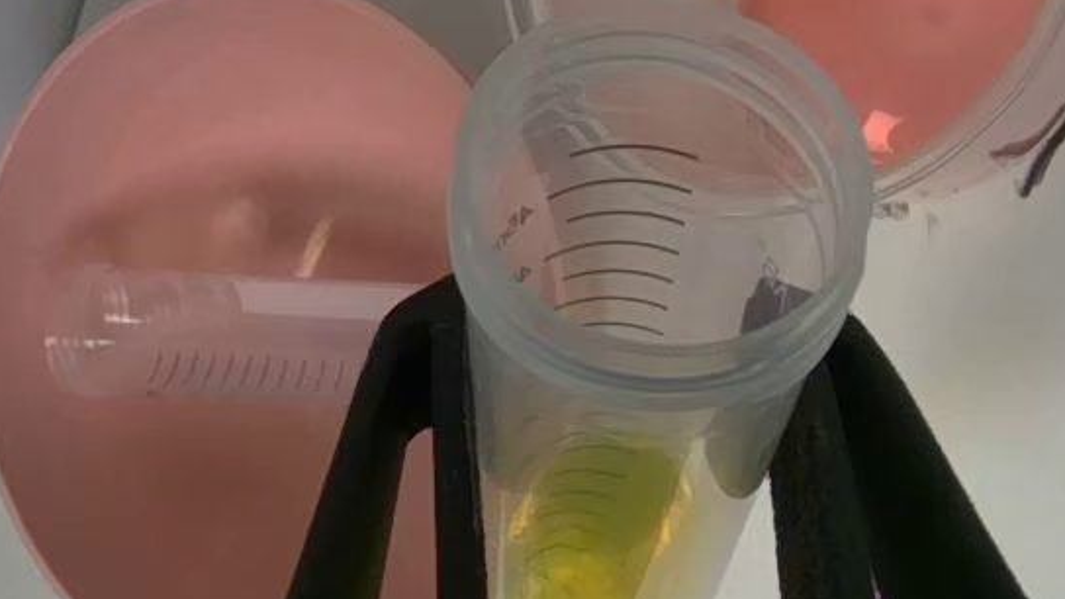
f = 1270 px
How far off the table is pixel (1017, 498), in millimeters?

It's 0 mm up.

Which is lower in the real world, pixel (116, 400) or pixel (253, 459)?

Pixel (253, 459) is lower.

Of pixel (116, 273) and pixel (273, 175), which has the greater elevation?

Pixel (116, 273) is higher.

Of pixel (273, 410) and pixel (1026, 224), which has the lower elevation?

It's pixel (1026, 224).

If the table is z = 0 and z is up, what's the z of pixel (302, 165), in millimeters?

It's 19 mm up.

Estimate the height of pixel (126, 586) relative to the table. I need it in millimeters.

It's 67 mm up.

